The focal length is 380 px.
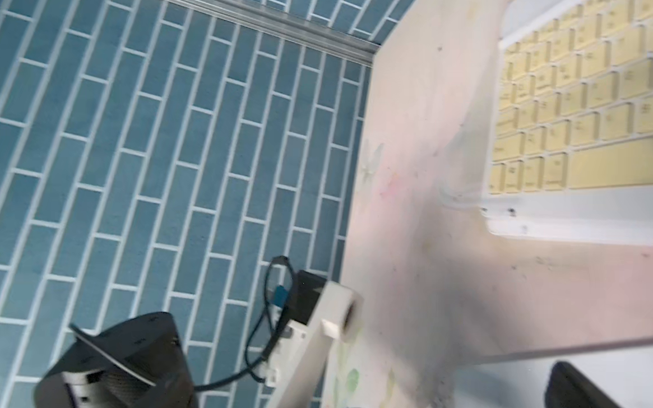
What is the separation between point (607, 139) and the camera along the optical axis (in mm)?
158

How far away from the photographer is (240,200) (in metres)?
0.64

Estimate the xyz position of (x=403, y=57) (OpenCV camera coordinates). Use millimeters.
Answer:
(108, -190, 501)

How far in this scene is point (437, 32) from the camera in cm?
40.4

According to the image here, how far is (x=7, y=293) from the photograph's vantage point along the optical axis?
565 mm

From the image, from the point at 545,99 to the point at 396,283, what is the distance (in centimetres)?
24.2

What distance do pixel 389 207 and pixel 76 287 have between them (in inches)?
18.11

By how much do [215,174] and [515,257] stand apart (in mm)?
511

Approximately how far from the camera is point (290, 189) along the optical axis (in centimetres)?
66.1

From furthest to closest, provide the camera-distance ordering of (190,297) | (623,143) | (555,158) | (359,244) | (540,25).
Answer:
(190,297) → (359,244) → (540,25) → (555,158) → (623,143)

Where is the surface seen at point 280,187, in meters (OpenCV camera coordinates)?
(-0.075, -0.029, 0.658)

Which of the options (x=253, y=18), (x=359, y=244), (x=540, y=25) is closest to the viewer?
(x=540, y=25)

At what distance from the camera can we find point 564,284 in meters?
0.19

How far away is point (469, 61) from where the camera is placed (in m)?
0.32

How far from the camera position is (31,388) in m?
0.56

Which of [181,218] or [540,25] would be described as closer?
[540,25]

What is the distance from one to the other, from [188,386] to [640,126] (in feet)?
0.60

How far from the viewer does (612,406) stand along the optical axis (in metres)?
0.08

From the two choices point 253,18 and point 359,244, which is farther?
point 253,18

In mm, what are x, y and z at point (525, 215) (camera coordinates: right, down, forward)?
(112, 6, 203)

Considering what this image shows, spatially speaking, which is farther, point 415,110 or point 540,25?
point 415,110

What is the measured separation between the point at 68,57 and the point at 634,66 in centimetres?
72.0

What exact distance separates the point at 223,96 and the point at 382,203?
1.144ft
